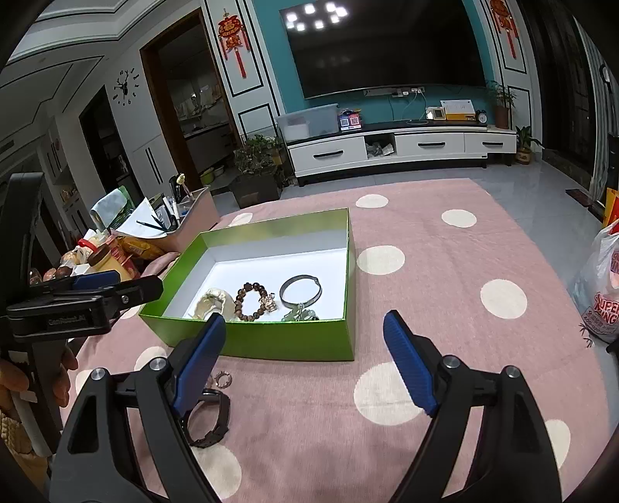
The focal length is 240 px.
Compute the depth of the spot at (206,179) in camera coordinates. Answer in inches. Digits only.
119.9
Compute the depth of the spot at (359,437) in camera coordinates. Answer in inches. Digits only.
6.2
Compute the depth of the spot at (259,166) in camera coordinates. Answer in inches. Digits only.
77.1
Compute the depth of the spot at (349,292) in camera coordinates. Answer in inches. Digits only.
9.1
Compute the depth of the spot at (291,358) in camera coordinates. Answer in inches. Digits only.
9.5
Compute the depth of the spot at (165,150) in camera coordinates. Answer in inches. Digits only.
87.3
